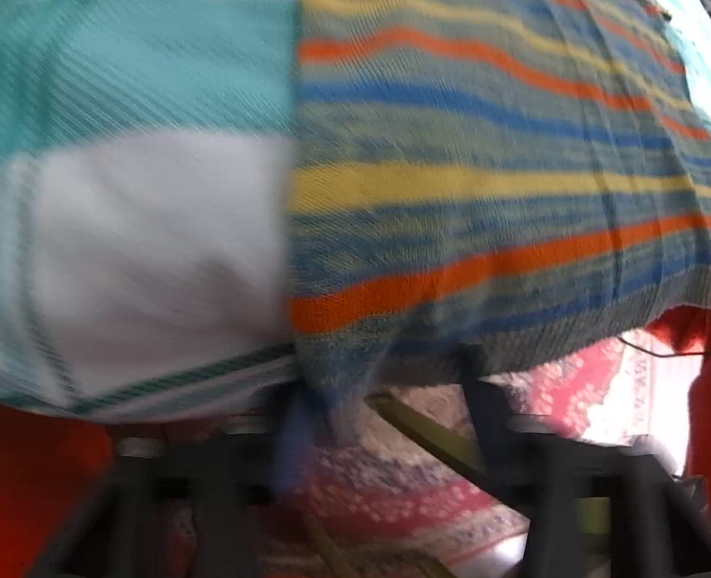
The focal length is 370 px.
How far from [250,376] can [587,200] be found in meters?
0.140

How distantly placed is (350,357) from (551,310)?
80mm

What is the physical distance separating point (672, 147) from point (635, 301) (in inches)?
3.90

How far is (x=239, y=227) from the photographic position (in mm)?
83

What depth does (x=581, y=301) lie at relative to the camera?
0.129 meters

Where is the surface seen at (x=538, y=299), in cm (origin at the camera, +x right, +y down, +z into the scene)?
(6.5, 0.5, 12.1)

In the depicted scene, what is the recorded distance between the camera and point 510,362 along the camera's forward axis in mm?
130

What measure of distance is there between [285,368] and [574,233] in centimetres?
11.3

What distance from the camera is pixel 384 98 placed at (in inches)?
3.74

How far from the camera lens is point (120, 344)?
8.5cm

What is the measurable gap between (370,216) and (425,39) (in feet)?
0.220

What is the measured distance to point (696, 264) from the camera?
161mm

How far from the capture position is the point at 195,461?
0.225 ft

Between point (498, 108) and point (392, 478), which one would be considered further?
point (392, 478)

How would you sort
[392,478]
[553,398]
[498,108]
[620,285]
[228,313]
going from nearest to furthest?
[228,313]
[498,108]
[620,285]
[392,478]
[553,398]

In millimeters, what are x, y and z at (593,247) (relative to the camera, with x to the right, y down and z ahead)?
(95, -15, 126)

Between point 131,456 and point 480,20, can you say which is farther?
point 480,20

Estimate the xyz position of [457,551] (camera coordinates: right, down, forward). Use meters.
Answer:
(0.206, 0.589, 0.650)

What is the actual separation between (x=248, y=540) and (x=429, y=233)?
8.4cm

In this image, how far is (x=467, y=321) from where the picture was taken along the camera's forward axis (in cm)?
11.2

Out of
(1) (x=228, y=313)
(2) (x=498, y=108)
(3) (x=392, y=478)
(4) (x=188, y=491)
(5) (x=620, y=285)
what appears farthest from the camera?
(3) (x=392, y=478)

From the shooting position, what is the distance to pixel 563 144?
0.126 metres

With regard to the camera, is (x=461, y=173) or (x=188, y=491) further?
(x=461, y=173)
